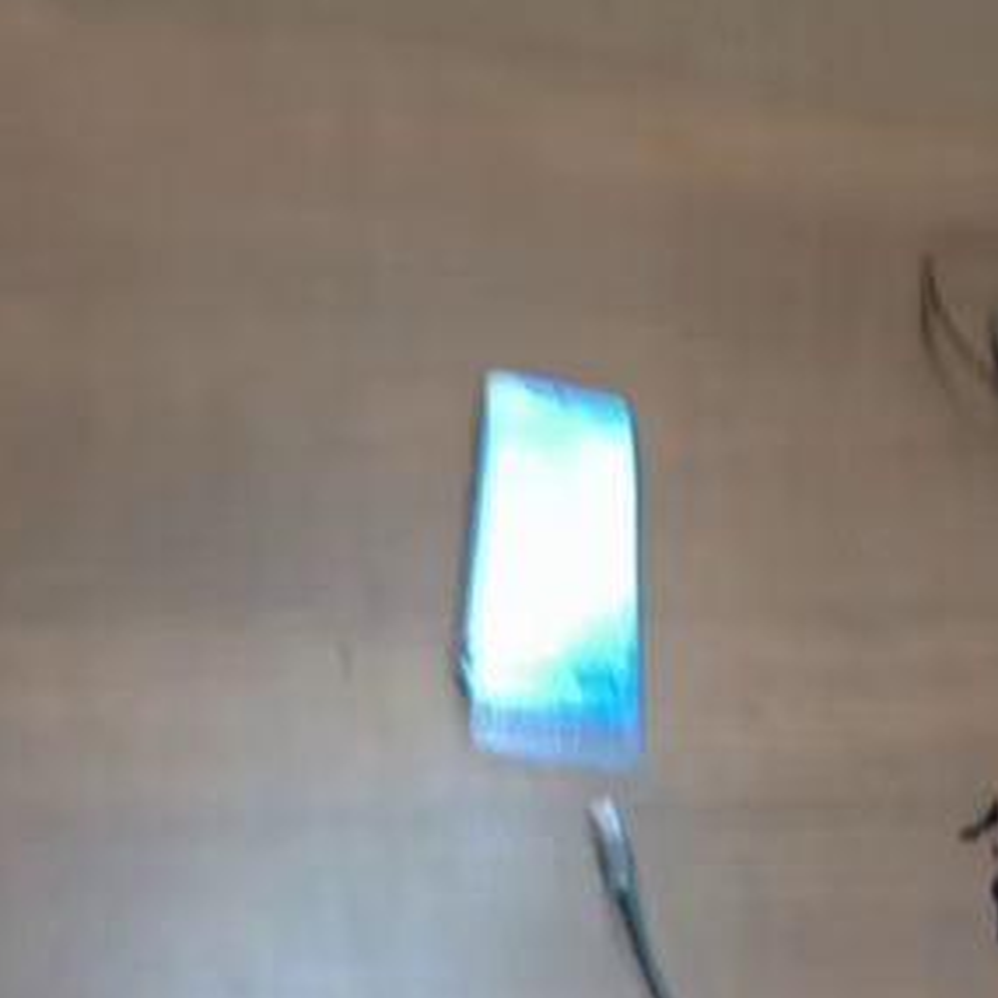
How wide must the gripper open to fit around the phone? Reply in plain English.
It measures about 7.8 centimeters.
